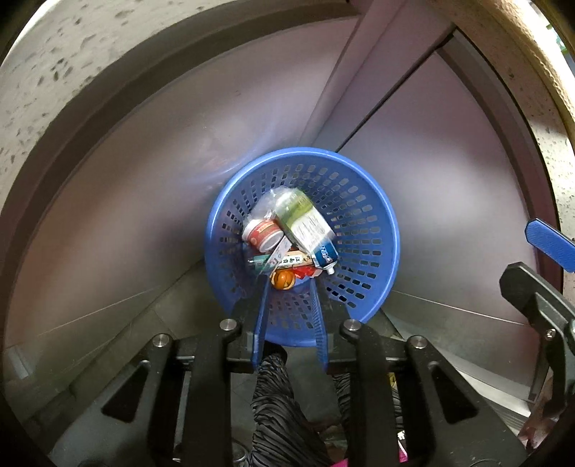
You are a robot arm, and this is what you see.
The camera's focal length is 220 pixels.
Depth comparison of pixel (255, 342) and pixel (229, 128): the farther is pixel (229, 128).
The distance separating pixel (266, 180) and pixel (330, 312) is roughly 26.7 cm.
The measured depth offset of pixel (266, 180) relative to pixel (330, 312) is 23.9 cm.
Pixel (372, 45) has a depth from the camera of 15.3 cm.
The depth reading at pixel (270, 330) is 27.3 cm.
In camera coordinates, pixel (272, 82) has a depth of 13.7 cm.
